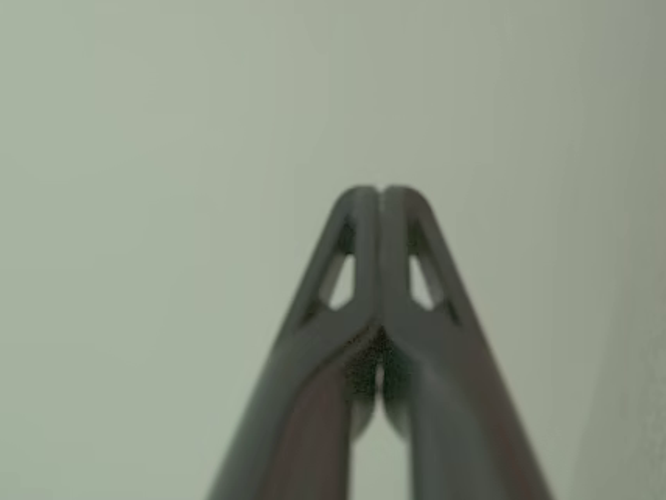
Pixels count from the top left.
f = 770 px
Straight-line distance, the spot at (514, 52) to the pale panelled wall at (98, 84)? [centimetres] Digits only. 40.9
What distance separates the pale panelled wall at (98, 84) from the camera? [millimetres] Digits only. 766
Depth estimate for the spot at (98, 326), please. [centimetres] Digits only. 99.2
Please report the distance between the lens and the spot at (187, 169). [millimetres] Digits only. 825
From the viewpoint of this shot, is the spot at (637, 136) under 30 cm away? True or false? false
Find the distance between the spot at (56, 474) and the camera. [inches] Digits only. 47.7
